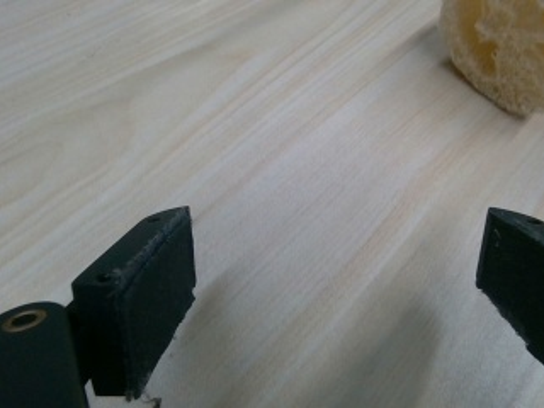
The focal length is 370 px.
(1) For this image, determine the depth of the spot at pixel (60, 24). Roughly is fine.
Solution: 18cm
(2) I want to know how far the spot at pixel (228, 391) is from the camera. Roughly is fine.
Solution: 10cm
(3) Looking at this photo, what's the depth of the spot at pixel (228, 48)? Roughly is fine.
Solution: 17cm
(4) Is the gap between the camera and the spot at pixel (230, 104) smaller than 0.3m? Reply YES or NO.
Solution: YES
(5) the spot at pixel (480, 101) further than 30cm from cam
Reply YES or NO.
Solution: NO
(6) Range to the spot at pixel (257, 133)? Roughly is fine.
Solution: 15cm
